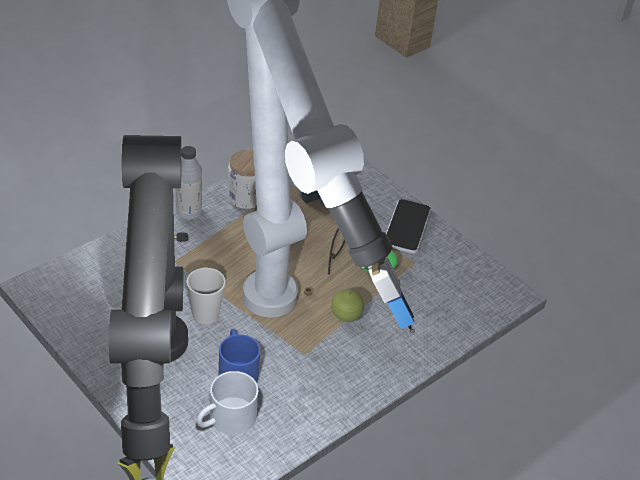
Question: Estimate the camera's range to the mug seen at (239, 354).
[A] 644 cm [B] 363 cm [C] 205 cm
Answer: C

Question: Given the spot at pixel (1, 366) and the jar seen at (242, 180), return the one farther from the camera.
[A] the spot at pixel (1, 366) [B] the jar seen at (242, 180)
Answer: A

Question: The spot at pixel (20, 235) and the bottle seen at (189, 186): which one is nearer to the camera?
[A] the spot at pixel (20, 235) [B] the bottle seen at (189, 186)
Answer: B

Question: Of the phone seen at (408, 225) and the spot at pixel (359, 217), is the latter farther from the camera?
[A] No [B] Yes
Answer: A

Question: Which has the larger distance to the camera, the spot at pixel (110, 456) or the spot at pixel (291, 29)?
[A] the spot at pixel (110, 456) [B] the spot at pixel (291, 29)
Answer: A

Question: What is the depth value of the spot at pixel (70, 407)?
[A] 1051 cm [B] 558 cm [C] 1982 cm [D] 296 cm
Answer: D

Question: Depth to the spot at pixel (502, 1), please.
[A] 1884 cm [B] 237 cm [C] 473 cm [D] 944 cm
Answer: C

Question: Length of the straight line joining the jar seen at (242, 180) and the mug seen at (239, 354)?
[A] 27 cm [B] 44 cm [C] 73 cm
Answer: B

